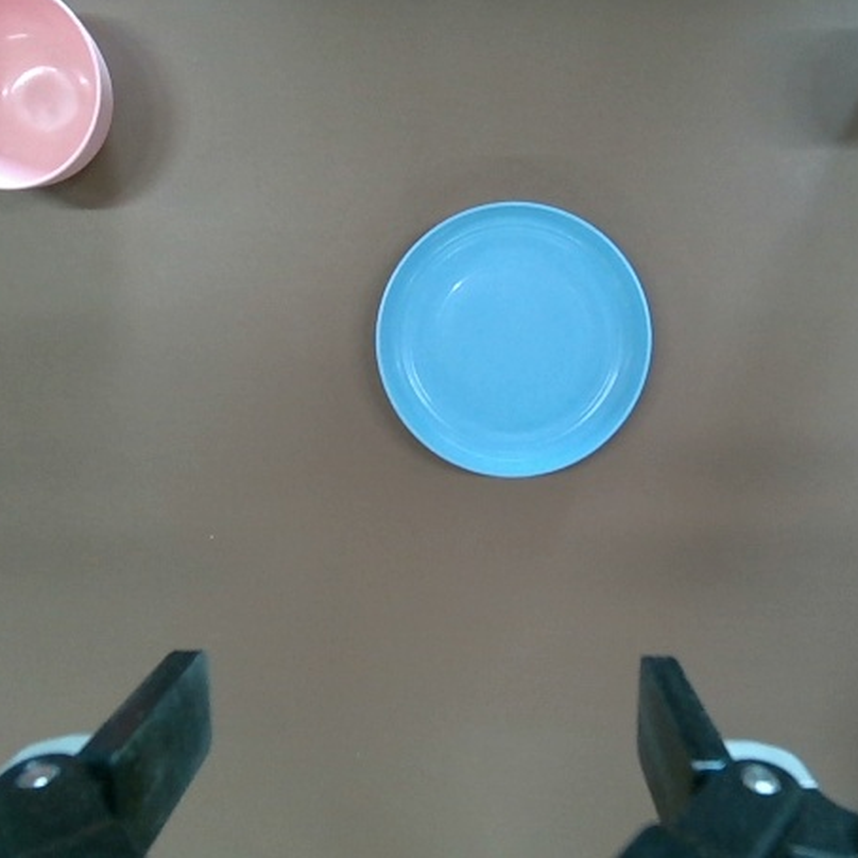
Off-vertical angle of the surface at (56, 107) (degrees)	85
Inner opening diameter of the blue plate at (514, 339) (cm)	18.8
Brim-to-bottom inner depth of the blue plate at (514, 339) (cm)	1.2
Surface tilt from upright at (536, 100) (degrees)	90
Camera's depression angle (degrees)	79
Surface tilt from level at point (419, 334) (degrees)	10
